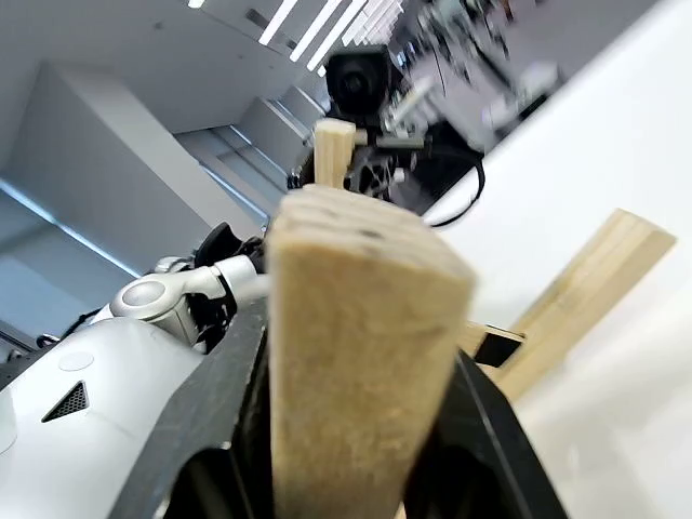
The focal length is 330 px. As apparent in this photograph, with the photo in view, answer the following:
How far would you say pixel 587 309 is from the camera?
194mm

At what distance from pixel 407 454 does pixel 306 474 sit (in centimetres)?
1.8

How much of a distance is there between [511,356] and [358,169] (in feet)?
0.544

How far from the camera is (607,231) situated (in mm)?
184

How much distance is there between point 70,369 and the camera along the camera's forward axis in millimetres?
204

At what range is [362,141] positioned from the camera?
0.759 ft

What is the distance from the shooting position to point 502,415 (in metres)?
0.060

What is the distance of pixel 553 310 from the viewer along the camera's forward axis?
0.209 m

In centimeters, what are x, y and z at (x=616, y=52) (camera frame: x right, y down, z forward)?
(41.8, -34.8, 49.3)

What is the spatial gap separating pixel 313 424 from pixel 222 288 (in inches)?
12.63

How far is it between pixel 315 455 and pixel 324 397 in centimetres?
1.1

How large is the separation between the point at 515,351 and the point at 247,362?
0.706 ft

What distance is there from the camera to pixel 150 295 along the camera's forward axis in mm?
317

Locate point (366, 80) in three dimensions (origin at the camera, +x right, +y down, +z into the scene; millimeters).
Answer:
(17, -139, 228)

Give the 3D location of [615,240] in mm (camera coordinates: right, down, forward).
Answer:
(149, -22, 179)

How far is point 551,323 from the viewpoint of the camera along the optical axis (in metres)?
0.209

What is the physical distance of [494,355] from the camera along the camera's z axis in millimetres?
227
